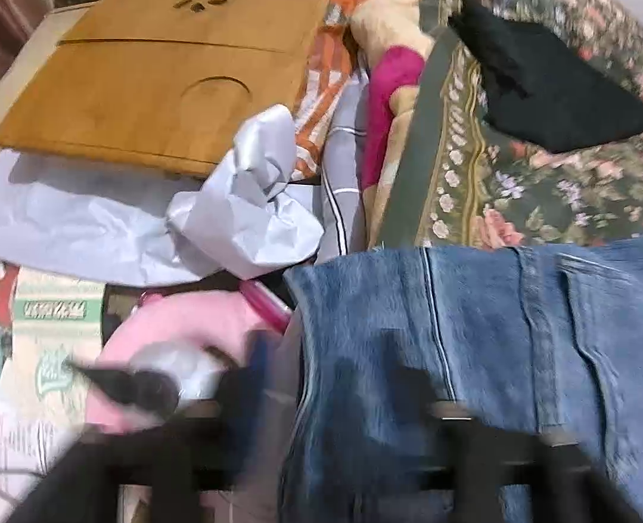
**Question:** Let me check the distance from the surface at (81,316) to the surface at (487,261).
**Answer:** About 351 millimetres.

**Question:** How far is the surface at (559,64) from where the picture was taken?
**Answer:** Close to 363 millimetres.

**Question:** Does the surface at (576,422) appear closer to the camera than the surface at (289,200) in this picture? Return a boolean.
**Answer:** true

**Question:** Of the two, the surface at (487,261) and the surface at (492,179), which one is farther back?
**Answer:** The surface at (492,179), it's more distant.

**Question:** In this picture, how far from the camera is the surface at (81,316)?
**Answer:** The camera is 304 millimetres from the surface at (81,316).

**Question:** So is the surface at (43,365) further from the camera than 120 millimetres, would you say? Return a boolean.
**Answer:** true

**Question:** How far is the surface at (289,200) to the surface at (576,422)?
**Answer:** Roughly 263 millimetres.

